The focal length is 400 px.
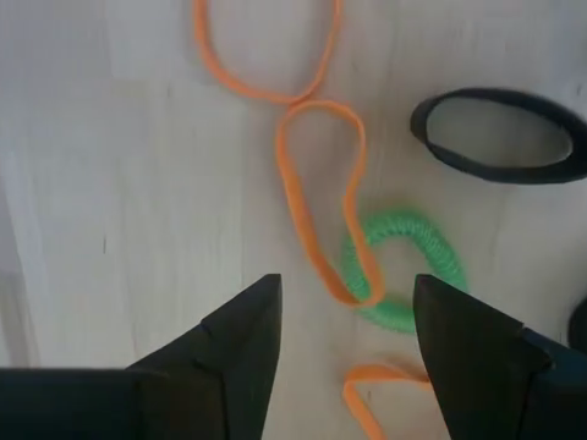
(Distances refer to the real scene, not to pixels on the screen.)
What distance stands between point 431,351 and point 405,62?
88 millimetres

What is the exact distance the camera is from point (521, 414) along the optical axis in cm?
5.9

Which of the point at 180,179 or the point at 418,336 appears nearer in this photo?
the point at 418,336

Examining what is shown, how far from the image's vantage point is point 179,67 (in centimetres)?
13.5

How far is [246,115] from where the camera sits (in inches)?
5.40

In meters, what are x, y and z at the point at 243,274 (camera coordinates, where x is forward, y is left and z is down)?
(0.158, 0.019, 0.022)

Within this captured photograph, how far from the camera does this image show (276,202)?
14.6 centimetres

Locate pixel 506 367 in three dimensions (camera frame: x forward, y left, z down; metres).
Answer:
(0.062, -0.035, 0.024)

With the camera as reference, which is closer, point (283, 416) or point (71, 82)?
point (71, 82)

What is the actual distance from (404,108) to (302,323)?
91 millimetres

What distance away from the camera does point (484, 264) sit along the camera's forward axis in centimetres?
14.4

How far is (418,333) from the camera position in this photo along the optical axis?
10.0cm

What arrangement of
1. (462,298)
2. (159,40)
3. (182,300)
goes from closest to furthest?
(462,298), (159,40), (182,300)

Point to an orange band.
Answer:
(319, 183)

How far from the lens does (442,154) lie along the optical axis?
12.0 cm

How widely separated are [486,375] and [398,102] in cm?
9.0

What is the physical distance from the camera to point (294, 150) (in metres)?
0.139

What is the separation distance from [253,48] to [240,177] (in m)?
0.044
